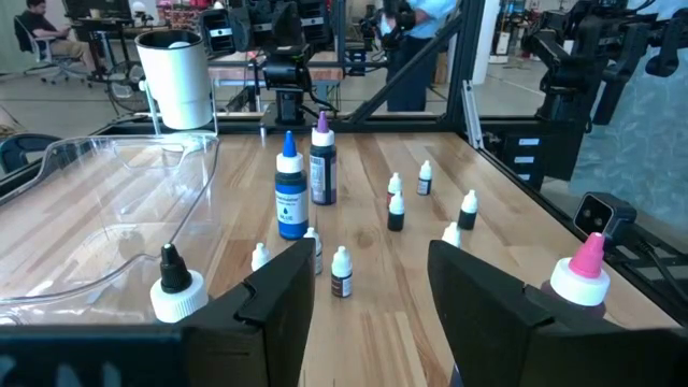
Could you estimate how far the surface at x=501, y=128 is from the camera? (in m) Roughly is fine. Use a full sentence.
From the viewpoint of this photo, the surface at x=501, y=128 is 0.83 metres away.
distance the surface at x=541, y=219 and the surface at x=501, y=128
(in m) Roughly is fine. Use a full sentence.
Taking depth into account, the surface at x=541, y=219 and the surface at x=501, y=128 are 0.46 metres apart.
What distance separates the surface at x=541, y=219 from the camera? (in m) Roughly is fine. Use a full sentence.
In this image, the depth of the surface at x=541, y=219 is roughly 0.43 metres.
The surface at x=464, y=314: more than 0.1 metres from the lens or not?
No.
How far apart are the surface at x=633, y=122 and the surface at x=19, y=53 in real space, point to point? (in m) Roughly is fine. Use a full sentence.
The distance of the surface at x=633, y=122 from the surface at x=19, y=53 is about 6.16 metres.
